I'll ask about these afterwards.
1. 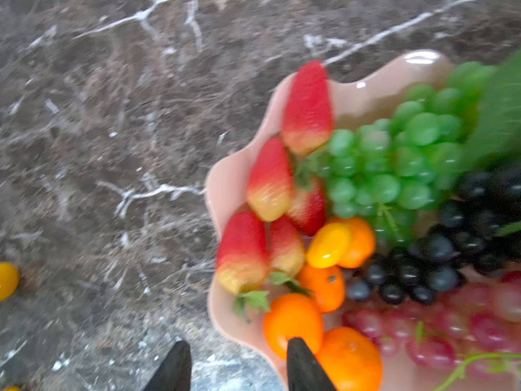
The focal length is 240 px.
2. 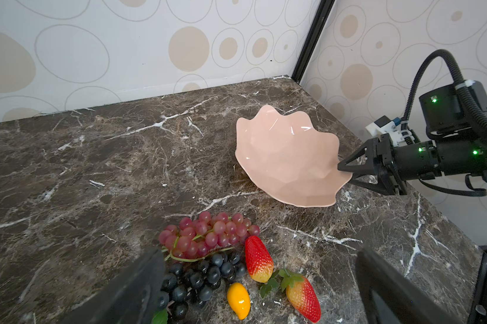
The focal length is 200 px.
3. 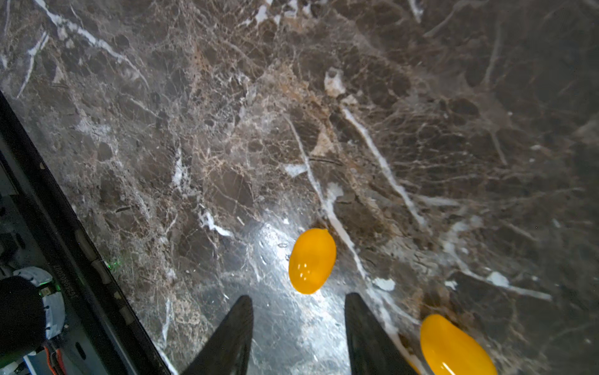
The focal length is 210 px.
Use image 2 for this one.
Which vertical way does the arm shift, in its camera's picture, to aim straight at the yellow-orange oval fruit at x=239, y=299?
down
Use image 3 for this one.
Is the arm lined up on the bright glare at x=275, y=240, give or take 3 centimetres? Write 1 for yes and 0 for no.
1
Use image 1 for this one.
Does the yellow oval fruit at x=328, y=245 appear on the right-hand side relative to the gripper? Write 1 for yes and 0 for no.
1
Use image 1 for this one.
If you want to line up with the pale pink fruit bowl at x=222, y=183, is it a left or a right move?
left
